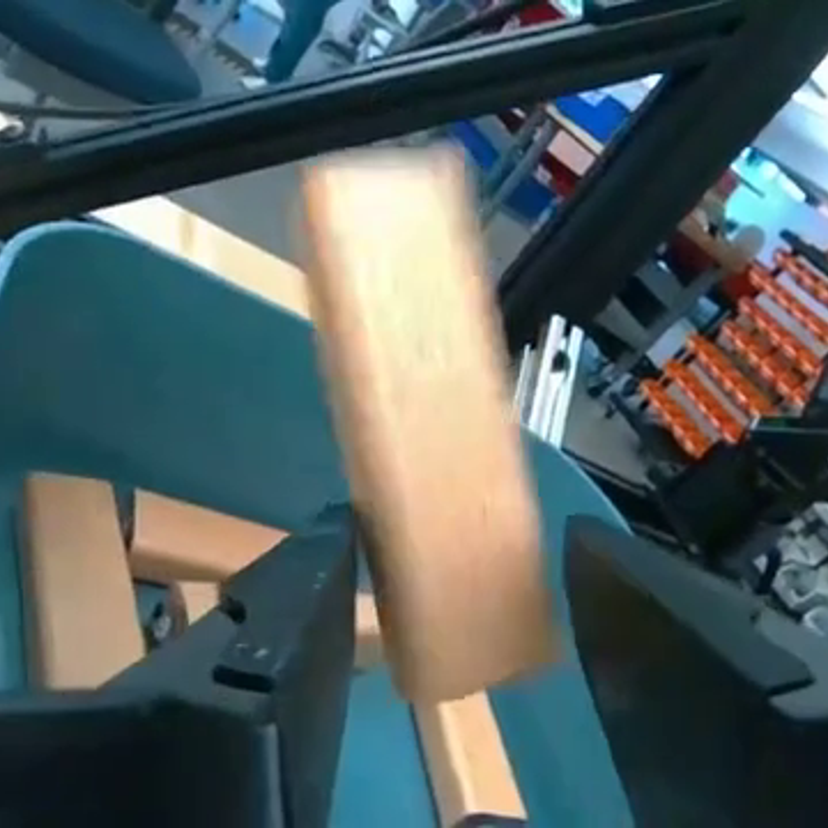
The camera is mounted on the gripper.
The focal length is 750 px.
Q: how far sideways is the teal tray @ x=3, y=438 from the tool tip
I need it in centimeters. Reply in plain English.
A: Best guess: 11.3 centimetres left.
Q: Across and up/down, how far is the tan block from where the TCP is pointing, in centimeters? Reply in plain English.
A: Correction is 0.7 centimetres left and 1.7 centimetres up.
Q: how far till the fingertips are even with the teal tray
I need it in centimeters. Reply in plain English.
A: Estimated 8.3 centimetres.
